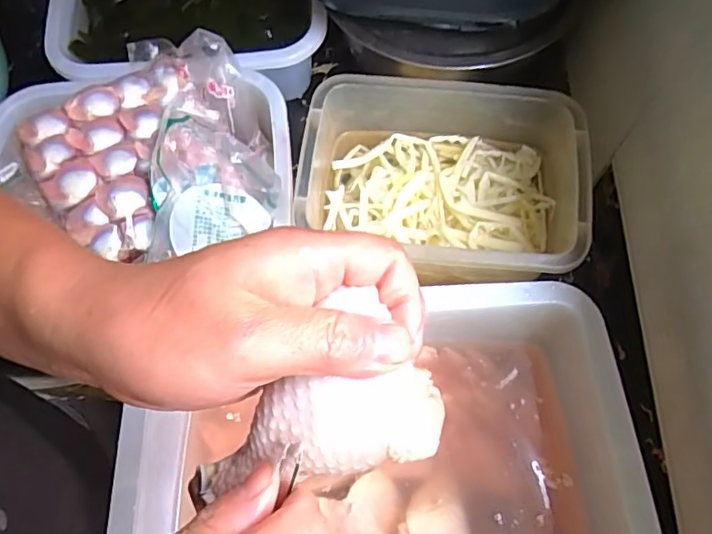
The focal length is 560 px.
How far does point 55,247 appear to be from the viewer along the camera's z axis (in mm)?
215

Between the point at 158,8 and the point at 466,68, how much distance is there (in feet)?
1.203

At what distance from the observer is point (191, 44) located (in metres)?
0.547

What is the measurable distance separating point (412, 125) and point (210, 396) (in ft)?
1.450

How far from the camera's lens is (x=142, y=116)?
0.554 metres

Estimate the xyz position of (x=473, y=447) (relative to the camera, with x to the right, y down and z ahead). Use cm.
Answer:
(10.7, 16.5, 50.9)

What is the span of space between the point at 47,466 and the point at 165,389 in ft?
0.771

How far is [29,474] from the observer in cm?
32.7

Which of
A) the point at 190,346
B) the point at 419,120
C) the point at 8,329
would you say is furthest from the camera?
the point at 419,120

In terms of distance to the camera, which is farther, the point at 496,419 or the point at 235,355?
the point at 496,419

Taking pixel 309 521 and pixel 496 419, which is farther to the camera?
pixel 496 419

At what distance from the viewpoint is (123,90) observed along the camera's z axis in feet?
1.818

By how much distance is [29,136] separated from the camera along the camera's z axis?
0.537 m

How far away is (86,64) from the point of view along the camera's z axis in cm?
60.5

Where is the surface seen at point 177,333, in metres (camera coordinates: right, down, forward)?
(-0.057, 0.021, 0.180)

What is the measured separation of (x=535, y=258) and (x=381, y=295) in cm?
28.3

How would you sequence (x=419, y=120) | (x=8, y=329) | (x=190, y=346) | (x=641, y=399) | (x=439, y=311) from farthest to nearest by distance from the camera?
(x=419, y=120) > (x=641, y=399) > (x=439, y=311) > (x=8, y=329) > (x=190, y=346)

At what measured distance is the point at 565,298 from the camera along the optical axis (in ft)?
1.468

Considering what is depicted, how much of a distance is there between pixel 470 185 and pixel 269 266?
1.309 ft

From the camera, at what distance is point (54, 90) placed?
0.594 m

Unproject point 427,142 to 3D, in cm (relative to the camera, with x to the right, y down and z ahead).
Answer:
(7.3, -12.8, 57.4)

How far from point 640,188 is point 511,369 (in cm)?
20.0

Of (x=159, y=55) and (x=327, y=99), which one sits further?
(x=159, y=55)
